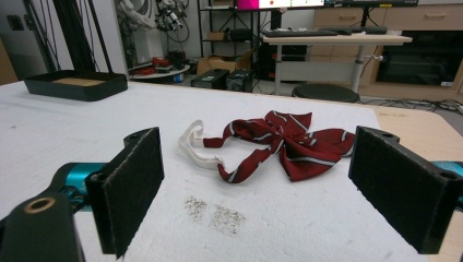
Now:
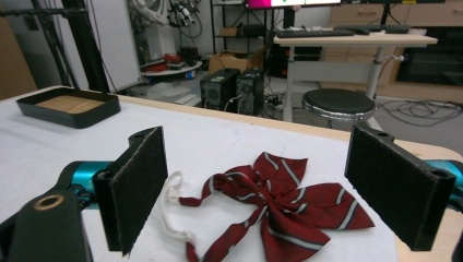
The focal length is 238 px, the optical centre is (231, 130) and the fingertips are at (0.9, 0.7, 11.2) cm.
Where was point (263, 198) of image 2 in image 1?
[280, 135]
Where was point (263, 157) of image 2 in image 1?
[272, 113]
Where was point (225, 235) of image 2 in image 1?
[252, 155]
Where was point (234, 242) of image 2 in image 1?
[261, 160]
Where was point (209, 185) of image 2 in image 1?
[229, 128]
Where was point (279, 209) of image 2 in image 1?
[294, 141]
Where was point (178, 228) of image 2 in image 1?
[208, 156]
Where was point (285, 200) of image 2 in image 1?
[297, 138]
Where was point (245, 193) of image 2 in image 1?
[262, 133]
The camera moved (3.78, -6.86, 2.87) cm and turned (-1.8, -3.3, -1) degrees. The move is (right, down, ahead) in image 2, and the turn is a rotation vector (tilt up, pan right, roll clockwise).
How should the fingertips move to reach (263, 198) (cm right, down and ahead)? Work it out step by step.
In image 1: (280, 135)
Lens distortion: small
Without the rotation = (280, 135) rotated by (1.8, 3.3, 1) degrees = (294, 129)
Shift in y = 129 - 198 = -69 px
Pixels from centre = 129 - 130 = -1 px
Depth = (focal length * move down - pixels from centre * move ahead) / shift = (238 * (-6.86) - (-1) * 2.87) / (-69) = (-1632.68 - (-2.87)) / (-69) = -1629.81 / (-69) = 23.6 cm
Right of the camera = (x - centre x) * depth / focal length = (263 - 231) * 23.6 / 238 = 3.2 cm
Down from the camera = (y - centre y) * depth / focal length = (198 - 130) * 23.6 / 238 = 6.7 cm
Offset = (right, down, depth) - fingertips = (3.2, 6.7, 23.6) - (0.9, 0.7, 11.2) = (2.3, 6.0, 12.4) cm
Between the fingers? no
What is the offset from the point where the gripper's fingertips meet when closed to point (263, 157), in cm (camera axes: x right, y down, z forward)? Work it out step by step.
In image 1: (272, 113)
Lens distortion: small
Without the rotation = (272, 113) rotated by (1.8, 3.3, 1) degrees = (287, 106)
Shift in y = 106 - 157 = -51 px
Pixels from centre = 106 - 130 = -24 px
Depth = (focal length * move down - pixels from centre * move ahead) / shift = (238 * (-6.86) - (-24) * 2.87) / (-51) = (-1632.68 - (-68.88)) / (-51) = -1563.8 / (-51) = 30.7 cm
Right of the camera = (x - centre x) * depth / focal length = (263 - 231) * 30.7 / 238 = 4.1 cm
Down from the camera = (y - centre y) * depth / focal length = (157 - 130) * 30.7 / 238 = 3.5 cm
Offset = (right, down, depth) - fingertips = (4.1, 3.5, 30.7) - (0.9, 0.7, 11.2) = (3.2, 2.8, 19.5) cm
Between the fingers? no
